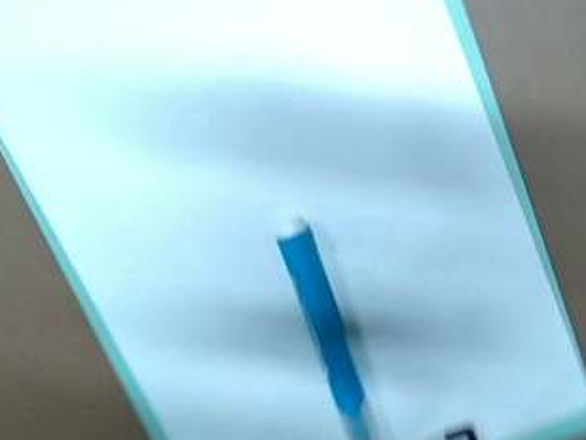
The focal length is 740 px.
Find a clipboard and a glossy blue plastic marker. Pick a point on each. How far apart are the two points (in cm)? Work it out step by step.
Clipboard: at (241, 55), depth: about 32.9 cm
Glossy blue plastic marker: at (296, 241), depth: about 34.3 cm
Gap across the image: about 8.6 cm
Depth gap = 34.3 - 32.9 = 1.4 cm
Distance = sqrt(gap across the image^2 + depth gap^2) = sqrt(8.6^2 + 1.4^2) = 8.7 cm
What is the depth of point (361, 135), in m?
0.34
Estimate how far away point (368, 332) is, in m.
0.37
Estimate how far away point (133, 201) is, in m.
0.35
